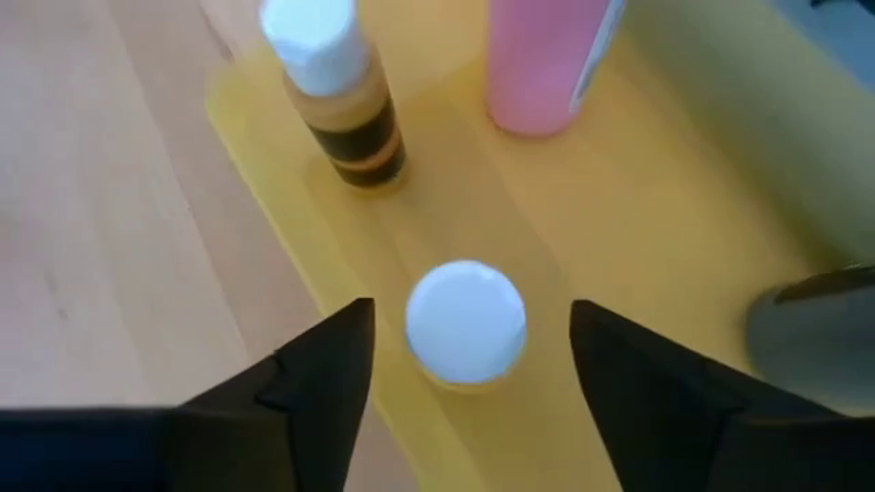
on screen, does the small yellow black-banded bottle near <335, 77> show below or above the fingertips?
above
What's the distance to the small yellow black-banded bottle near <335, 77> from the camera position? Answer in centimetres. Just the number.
13.2
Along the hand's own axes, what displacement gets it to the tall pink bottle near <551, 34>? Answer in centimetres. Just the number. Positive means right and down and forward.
[2.9, -6.9, 7.0]
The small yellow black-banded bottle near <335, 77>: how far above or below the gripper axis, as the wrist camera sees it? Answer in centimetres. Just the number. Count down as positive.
-5.6
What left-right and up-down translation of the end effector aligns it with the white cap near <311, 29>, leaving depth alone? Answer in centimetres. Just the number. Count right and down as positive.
[-4.5, -6.8]
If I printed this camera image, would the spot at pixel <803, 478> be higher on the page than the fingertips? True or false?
false
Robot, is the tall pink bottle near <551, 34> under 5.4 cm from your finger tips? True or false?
false
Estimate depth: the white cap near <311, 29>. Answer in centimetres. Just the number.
12.1
